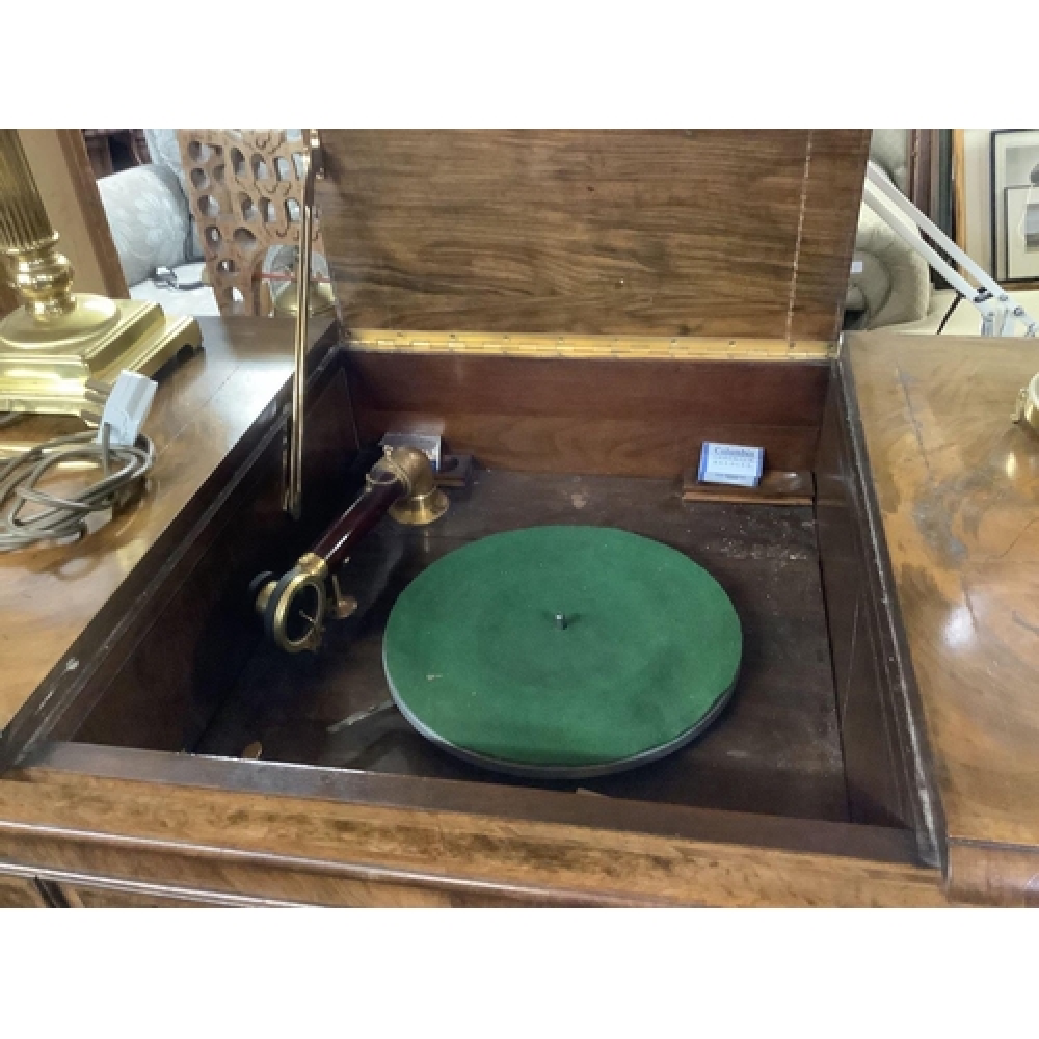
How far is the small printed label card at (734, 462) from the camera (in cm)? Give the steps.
Endpoints: (699, 461), (763, 468)
Physical size ≈ 9.2 cm
Size in the image = sqrt((763 - 699)^2 + (468 - 461)^2) = 64 px
Focal length ≈ 880 px
Depth = focal length * physical size / size in the image = 880 * 9.2 / 64 = 126.5 cm
